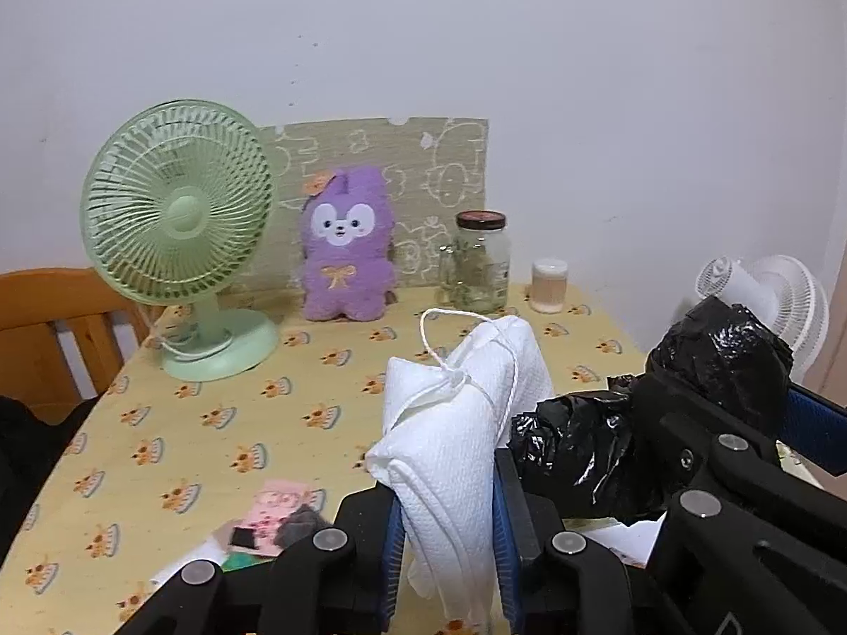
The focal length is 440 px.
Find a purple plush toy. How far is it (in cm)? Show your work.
Position in the image: (346, 222)
Edge pixels: (304, 244), (390, 243)
Apparent size = sqrt((390 - 304)^2 + (244 - 243)^2) = 86 px
Physical size: about 12.4 cm
Depth = focal length * physical size / apparent size = 440 * 12.4 / 86 = 63.4 cm
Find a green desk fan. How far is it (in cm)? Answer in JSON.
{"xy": [177, 194], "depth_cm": 34.2}
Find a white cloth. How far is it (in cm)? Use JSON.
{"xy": [448, 414], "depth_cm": 10.4}
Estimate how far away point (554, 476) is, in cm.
12.1
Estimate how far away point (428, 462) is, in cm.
9.3
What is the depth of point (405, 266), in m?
0.715
